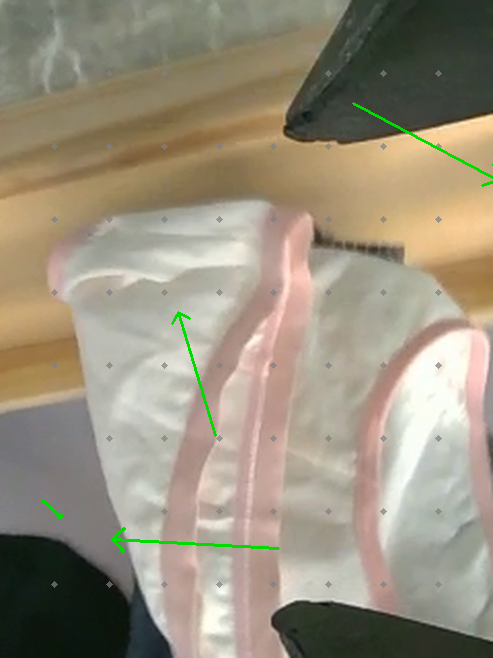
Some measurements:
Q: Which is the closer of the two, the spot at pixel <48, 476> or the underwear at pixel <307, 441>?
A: the underwear at pixel <307, 441>
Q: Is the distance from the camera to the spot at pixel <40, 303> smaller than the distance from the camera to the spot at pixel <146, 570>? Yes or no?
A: no
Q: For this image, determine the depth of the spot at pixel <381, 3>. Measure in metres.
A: approximately 0.100 metres
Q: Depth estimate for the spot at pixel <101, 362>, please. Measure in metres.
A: approximately 0.286 metres
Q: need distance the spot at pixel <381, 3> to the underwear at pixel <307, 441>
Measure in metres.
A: approximately 0.211 metres
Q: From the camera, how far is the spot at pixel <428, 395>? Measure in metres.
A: approximately 0.315 metres
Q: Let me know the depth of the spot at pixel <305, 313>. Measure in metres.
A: approximately 0.294 metres
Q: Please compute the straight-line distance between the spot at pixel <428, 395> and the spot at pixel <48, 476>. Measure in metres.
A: approximately 0.427 metres
